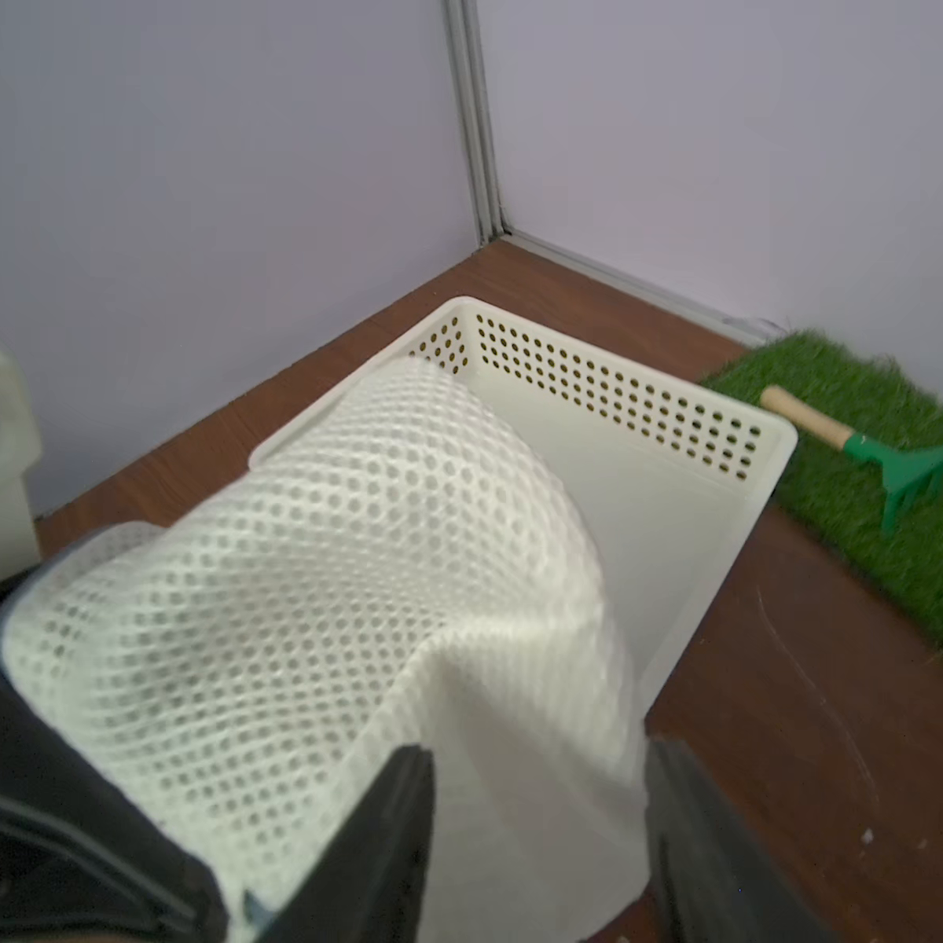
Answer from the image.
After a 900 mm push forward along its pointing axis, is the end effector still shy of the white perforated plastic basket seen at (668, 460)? No
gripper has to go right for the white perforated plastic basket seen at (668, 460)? Yes
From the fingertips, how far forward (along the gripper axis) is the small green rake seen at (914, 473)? 30.6 cm
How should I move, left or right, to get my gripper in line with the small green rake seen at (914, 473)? Right
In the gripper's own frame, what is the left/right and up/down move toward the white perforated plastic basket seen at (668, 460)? 12.9 cm to the right, then 10.8 cm down
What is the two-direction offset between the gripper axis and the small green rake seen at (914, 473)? 30.4 cm to the right, then 9.3 cm down
